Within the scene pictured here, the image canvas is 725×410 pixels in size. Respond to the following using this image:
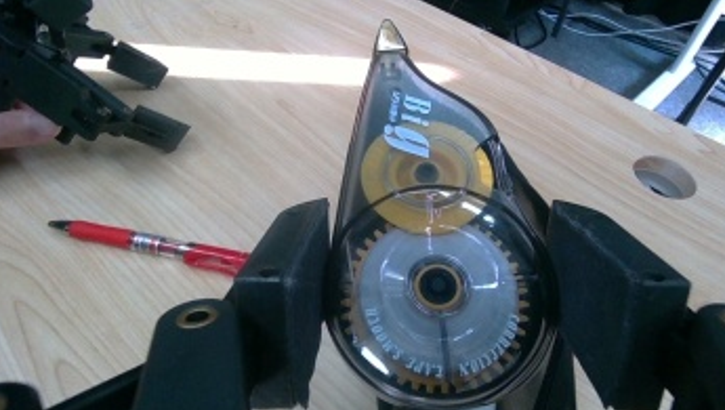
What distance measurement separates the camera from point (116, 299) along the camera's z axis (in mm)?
266

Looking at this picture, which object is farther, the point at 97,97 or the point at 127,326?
the point at 97,97

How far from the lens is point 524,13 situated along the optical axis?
5.465 ft

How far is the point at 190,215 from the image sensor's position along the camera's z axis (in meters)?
0.310

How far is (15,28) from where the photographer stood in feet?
0.924

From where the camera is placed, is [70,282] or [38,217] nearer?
[70,282]

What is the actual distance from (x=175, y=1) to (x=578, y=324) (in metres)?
0.550

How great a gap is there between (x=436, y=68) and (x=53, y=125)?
0.315 metres

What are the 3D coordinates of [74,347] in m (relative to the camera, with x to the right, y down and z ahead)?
(-0.150, 0.075, 0.247)

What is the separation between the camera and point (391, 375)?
0.084 m

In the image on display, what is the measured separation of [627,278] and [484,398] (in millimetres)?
34

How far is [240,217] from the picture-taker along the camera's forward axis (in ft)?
1.016

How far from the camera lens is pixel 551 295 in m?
0.087

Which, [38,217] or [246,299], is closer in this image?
[246,299]

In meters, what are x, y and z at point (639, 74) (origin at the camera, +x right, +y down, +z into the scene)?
(1.012, -0.475, 1.603)

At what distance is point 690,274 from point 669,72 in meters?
1.627

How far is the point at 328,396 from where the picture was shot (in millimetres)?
233

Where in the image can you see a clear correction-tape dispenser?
[433,249]
